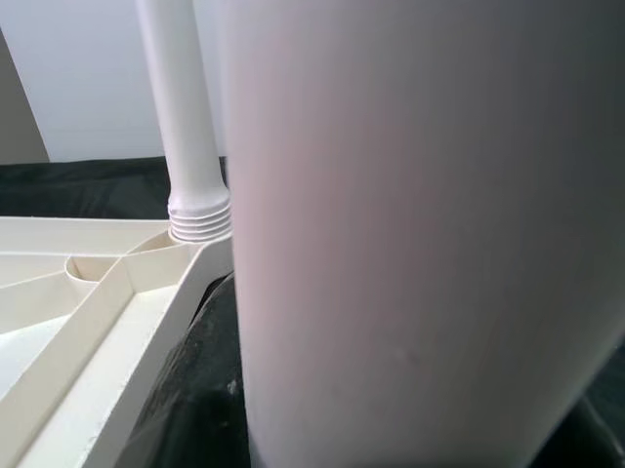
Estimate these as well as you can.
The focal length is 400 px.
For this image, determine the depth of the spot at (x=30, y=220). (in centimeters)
32.6 cm
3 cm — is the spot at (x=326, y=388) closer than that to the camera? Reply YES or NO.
NO
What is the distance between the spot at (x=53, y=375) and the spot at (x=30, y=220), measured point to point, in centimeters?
19.3 cm
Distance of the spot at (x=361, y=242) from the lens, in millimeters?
52 mm
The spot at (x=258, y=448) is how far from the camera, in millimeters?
63 mm
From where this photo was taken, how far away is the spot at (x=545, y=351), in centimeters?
5.7 cm
